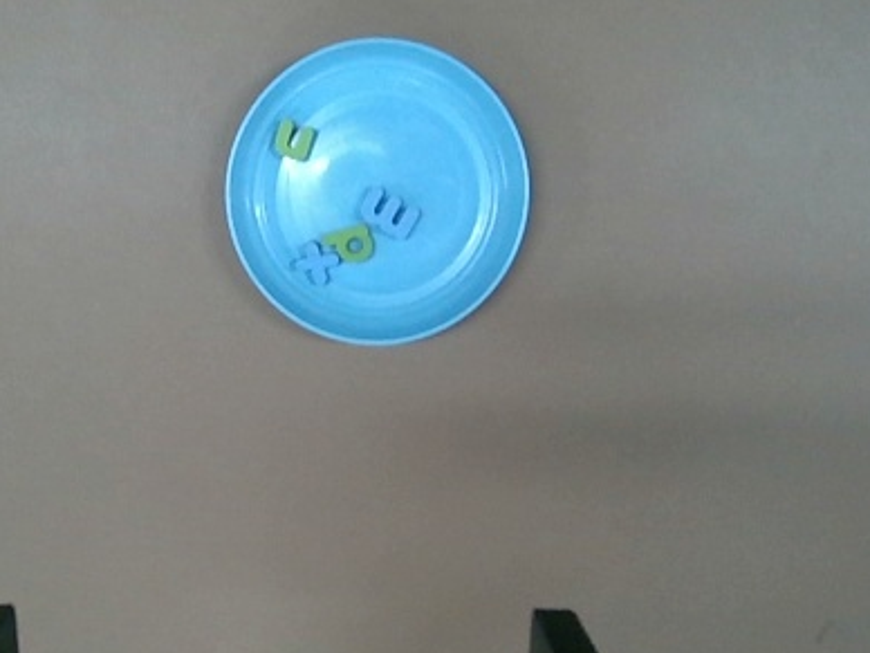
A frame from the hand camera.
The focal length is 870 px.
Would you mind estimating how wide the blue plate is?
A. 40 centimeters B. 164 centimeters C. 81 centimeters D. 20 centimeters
D
